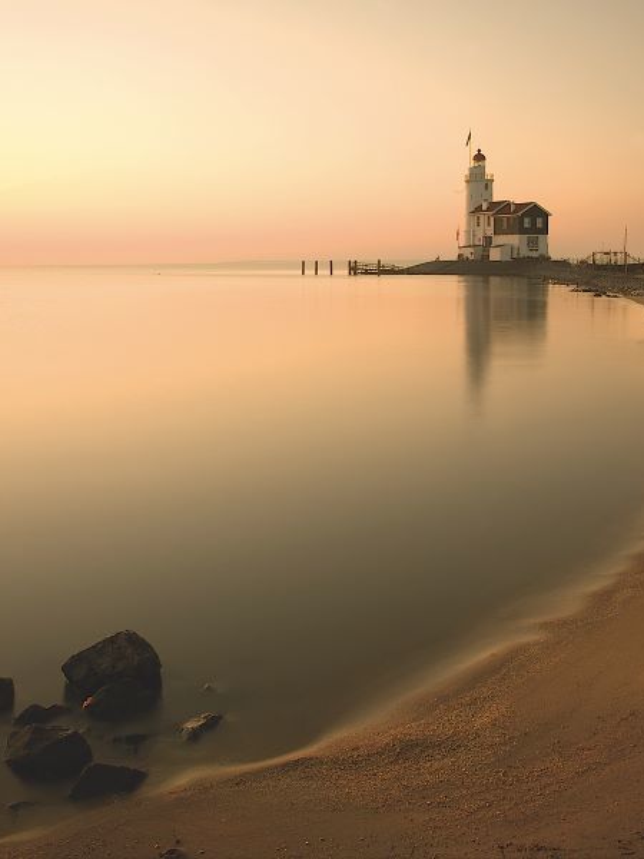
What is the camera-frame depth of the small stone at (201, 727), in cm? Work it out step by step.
Edges: (182, 738), (221, 714)
Actual span across the line of sight ≈ 31.5 cm
Apparent span = √((221 - 182)² + (738 - 714)²) = 46 px
Focal length ≈ 780 px
Distance = focal length · actual span / apparent span = 780 · 31.5 / 46 = 534.1 cm
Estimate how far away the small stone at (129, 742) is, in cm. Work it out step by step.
Edges: (112, 739), (149, 739)
Actual span across the line of sight ≈ 25.4 cm
Apparent span = 149 - 112 = 37 px
Distance = focal length · actual span / apparent span = 780 · 25.4 / 37 = 535.5 cm
